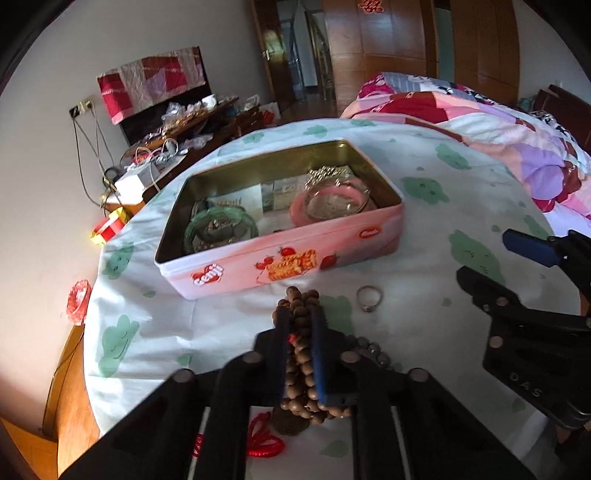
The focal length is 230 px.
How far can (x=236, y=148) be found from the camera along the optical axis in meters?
0.37

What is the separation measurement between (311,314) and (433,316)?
0.09 m

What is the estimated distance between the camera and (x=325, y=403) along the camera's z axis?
6.4cm

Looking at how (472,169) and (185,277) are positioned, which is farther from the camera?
(472,169)

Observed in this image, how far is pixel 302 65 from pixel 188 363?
520.5 centimetres

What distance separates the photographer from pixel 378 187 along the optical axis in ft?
0.65

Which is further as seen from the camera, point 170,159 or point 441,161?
point 170,159

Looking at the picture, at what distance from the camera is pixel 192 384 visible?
0.06m

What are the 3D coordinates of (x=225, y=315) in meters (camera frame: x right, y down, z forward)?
(-0.055, 0.047, 0.163)

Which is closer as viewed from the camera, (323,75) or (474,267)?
(474,267)

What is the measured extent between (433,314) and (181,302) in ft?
0.66

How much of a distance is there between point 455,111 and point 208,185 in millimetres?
773

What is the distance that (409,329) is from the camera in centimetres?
13.4

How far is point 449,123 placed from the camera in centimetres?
50.5

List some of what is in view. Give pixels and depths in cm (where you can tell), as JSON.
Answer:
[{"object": "darker bead bracelet", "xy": [372, 351]}, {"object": "pink bangle", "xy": [328, 201]}, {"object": "red cord", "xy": [264, 439]}, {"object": "green bangle", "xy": [222, 225]}, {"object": "pink biscuit tin", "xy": [350, 251], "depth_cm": 16.9}, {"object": "silver ring", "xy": [369, 297]}]

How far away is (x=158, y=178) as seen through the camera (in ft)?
2.96

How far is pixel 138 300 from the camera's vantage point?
0.17m

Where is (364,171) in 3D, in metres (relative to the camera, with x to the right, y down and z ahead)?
(0.070, -0.088, 0.223)
